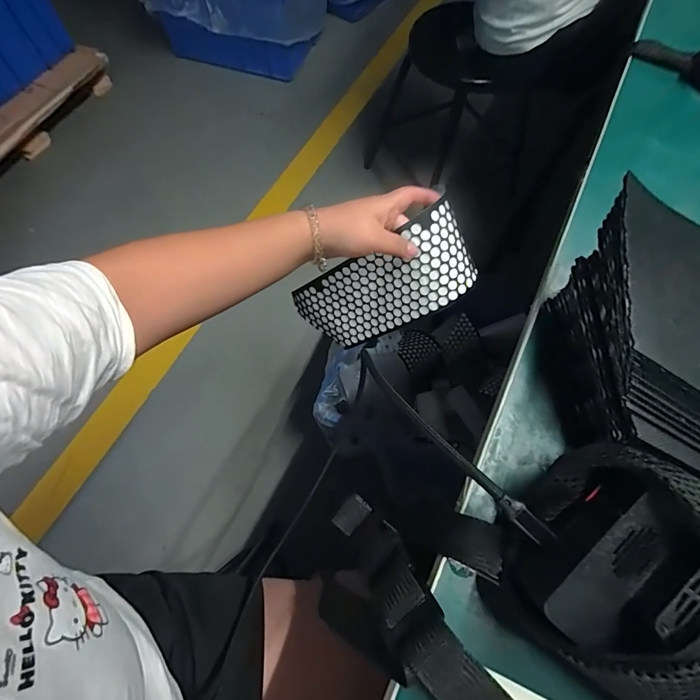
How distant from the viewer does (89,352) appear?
25.8 cm

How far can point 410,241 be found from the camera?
0.39 m

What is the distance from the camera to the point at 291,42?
4.453 feet

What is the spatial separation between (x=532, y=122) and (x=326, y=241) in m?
0.91

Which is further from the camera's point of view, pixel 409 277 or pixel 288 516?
pixel 288 516

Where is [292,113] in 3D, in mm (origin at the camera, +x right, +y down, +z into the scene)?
(-220, -913, 1490)

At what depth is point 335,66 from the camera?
1539 millimetres

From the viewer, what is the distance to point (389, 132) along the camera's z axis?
1.13m

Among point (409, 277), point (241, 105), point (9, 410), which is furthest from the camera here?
point (241, 105)

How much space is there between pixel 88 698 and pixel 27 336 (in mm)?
189

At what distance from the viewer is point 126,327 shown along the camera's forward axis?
0.964 ft

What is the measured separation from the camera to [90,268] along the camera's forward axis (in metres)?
0.29

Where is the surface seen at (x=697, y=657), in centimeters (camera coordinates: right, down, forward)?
(12.5, 11.0, 13.9)

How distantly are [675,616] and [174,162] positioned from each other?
1806 millimetres

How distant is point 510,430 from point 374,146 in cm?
113.5

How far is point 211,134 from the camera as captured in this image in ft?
4.85

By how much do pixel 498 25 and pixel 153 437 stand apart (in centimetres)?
115.2

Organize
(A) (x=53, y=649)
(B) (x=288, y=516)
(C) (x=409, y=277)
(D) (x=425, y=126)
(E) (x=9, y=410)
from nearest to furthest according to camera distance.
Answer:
(A) (x=53, y=649), (E) (x=9, y=410), (C) (x=409, y=277), (B) (x=288, y=516), (D) (x=425, y=126)

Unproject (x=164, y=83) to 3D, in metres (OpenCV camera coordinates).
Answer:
(-0.692, -0.997, 1.444)

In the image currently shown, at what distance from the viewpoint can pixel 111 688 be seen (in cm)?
20.0

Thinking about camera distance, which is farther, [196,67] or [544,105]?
[196,67]

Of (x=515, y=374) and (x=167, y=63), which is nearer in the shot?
(x=515, y=374)

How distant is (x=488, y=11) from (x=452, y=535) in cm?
95.9
